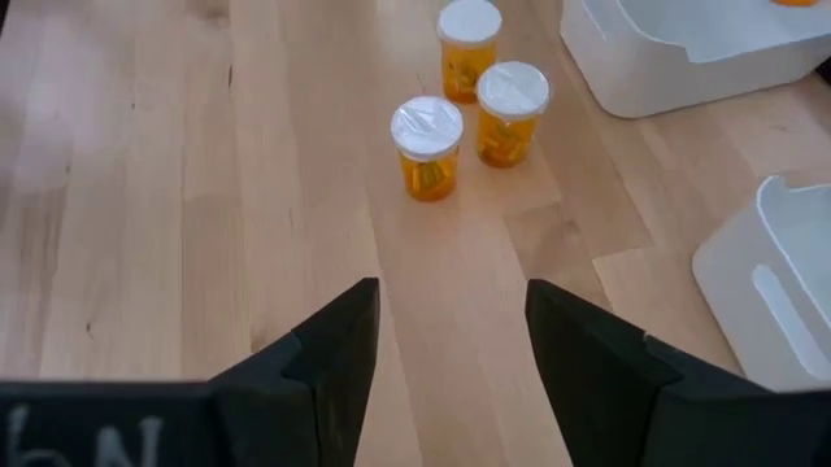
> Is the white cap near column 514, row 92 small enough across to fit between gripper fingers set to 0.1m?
Yes.
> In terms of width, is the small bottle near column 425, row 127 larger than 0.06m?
No.
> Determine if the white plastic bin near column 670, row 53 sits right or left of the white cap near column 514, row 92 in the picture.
right
